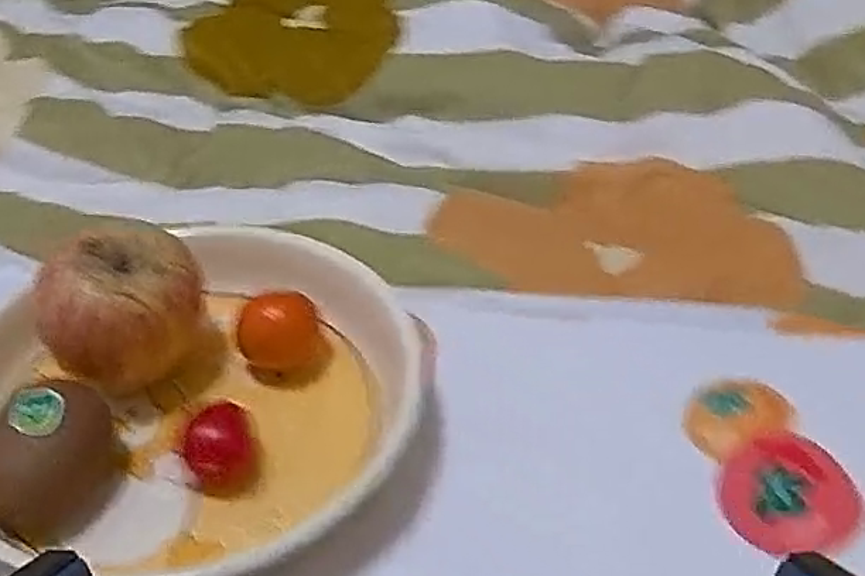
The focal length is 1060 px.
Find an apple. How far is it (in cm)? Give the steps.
Location: (122, 307)
Edge pixels: (49, 352), (200, 265)
Span in pixels = √((200 - 49)² + (352 - 265)²) = 174 px
Real span ≈ 6.9 cm
Depth = focal length × real span / span in pixels = 1060 × 6.9 / 174 = 42.0 cm
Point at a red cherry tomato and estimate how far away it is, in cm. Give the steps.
Location: (218, 444)
Edge pixels: (201, 406), (239, 496)
Span in pixels = √((239 - 201)² + (496 - 406)²) = 98 px
Real span ≈ 3.7 cm
Depth = focal length × real span / span in pixels = 1060 × 3.7 / 98 = 40.0 cm
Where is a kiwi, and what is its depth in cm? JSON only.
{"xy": [48, 458], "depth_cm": 35.8}
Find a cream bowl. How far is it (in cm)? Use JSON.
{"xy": [402, 363], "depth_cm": 40.5}
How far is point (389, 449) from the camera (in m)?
0.364
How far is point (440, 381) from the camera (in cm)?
43.8
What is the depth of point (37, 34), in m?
1.078
